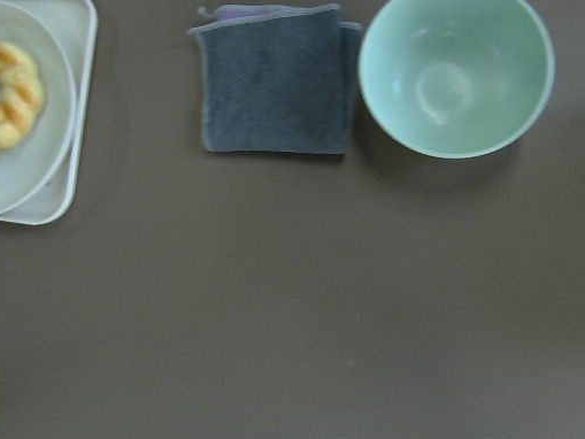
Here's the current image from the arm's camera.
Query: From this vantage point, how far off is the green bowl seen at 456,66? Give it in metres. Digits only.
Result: 0.41
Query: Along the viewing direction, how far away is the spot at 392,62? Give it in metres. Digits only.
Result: 0.41
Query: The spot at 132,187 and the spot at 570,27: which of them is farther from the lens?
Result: spot at 132,187
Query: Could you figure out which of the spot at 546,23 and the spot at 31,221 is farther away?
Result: spot at 31,221
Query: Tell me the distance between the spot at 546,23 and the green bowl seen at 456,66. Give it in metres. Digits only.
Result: 0.08
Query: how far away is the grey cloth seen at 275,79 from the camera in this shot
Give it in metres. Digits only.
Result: 0.45
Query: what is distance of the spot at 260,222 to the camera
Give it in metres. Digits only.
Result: 0.45
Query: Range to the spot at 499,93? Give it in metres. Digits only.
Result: 0.40
